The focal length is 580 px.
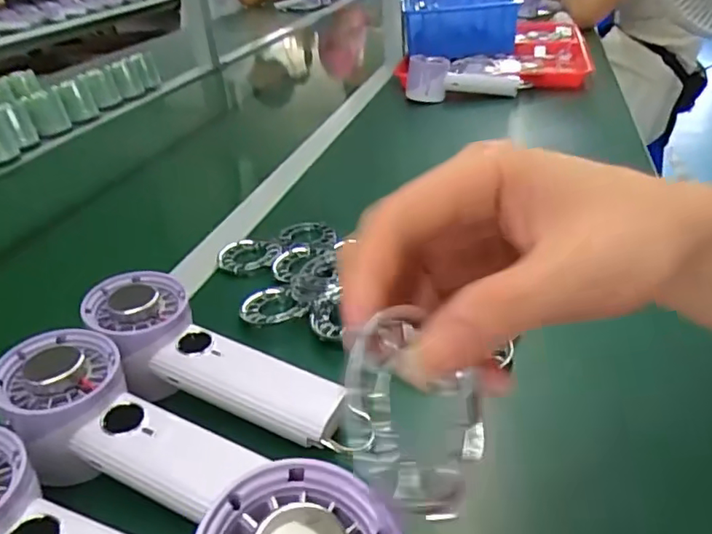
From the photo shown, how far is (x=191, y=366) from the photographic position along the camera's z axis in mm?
340

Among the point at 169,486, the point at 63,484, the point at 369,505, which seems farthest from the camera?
the point at 63,484

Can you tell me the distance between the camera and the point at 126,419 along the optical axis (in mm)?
300

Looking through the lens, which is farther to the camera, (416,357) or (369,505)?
(369,505)

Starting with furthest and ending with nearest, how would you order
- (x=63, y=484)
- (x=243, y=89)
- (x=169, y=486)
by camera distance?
(x=243, y=89)
(x=63, y=484)
(x=169, y=486)

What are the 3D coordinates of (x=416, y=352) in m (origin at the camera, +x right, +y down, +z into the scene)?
(0.017, 0.024, 0.162)

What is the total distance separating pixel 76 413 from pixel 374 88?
1.006m

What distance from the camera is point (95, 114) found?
0.989 meters

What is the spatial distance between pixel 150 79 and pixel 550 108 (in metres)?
0.756

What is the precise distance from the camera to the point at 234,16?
2157 millimetres

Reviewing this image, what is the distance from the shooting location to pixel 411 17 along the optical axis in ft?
3.340

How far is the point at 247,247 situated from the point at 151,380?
0.197 metres

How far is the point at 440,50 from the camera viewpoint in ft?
3.659

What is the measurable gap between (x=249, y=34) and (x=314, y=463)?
6.960 ft

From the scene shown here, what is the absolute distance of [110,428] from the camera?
29.4 centimetres

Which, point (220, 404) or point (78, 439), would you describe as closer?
point (78, 439)

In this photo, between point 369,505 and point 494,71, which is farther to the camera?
point 494,71

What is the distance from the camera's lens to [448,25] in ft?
3.442

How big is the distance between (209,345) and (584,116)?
0.845 m

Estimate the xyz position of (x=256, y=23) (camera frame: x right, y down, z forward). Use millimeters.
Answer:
(-382, -936, 2218)

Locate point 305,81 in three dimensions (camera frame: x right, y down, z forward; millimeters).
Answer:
(-243, -892, 2767)

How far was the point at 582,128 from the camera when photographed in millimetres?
994
